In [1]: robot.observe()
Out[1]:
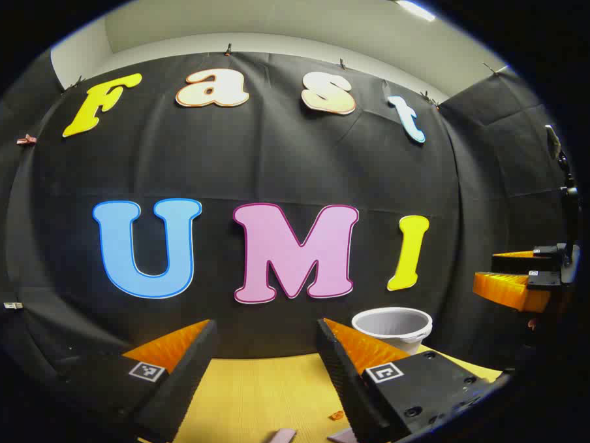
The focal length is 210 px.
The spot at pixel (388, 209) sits 61.7 centimeters from the camera.
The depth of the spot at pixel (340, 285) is 56.7 centimeters.
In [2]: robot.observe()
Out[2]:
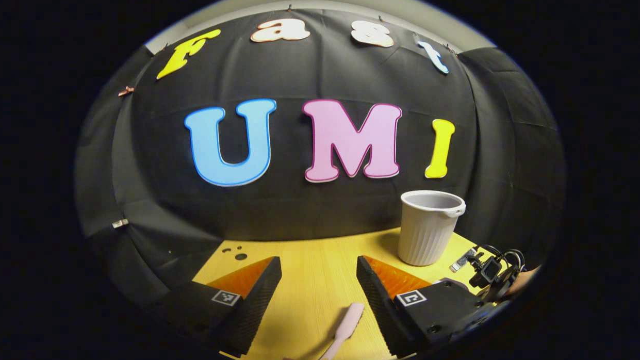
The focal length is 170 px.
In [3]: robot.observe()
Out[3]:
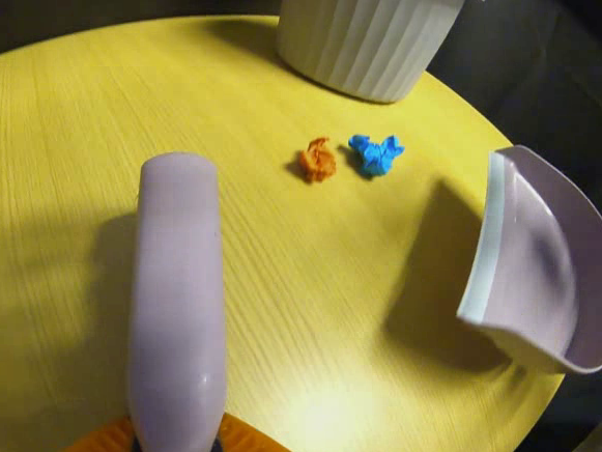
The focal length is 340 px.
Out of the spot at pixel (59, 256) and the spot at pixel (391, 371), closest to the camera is the spot at pixel (59, 256).
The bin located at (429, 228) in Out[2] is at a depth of 38.2 centimeters.
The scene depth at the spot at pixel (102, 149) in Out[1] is 38.4 centimeters.
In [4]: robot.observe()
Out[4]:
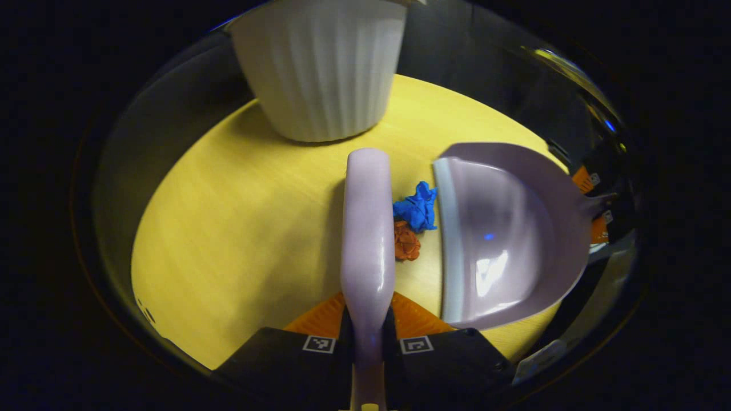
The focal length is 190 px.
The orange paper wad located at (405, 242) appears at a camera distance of 15.9 centimeters.
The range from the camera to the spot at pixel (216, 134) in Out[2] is 42.8 centimeters.
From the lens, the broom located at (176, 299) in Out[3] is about 11.0 centimeters away.
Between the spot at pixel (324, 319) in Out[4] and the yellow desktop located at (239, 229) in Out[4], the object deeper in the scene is the yellow desktop located at (239, 229) in Out[4].
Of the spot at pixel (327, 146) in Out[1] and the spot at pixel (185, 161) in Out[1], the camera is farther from the spot at pixel (327, 146) in Out[1].
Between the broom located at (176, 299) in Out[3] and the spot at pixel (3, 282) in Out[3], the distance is 12.3 centimeters.
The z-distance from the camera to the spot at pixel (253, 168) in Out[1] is 49.8 centimeters.
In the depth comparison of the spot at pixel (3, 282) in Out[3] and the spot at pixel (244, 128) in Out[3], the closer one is the spot at pixel (3, 282) in Out[3].
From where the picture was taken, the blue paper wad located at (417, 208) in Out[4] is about 16.6 centimeters away.
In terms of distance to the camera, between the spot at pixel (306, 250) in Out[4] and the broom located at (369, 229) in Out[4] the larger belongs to the spot at pixel (306, 250) in Out[4].
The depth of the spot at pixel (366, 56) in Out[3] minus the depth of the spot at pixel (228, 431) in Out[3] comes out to 21.0 centimeters.
